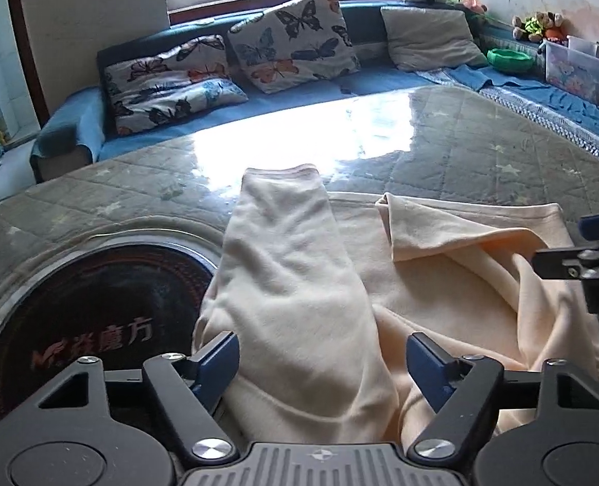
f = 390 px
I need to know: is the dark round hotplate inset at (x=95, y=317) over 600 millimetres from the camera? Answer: No.
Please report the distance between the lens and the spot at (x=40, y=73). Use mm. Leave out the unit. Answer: 1577
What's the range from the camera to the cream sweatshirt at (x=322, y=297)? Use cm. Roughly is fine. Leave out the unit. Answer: 24
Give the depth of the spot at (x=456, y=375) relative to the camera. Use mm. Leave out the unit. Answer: 94
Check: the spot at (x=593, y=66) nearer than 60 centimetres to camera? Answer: No.
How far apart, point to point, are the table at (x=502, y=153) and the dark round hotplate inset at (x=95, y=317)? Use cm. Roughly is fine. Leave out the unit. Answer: 46
